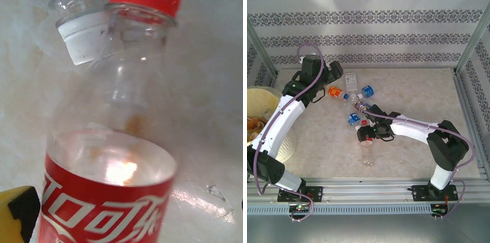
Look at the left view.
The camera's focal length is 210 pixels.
You're trying to reach the red-label cola bottle near x=113, y=168. Move left or right?
=> Left
Do the fingers need to come up or go down in the wrist cam's view to aim at the red-label cola bottle near x=113, y=168?
=> Up
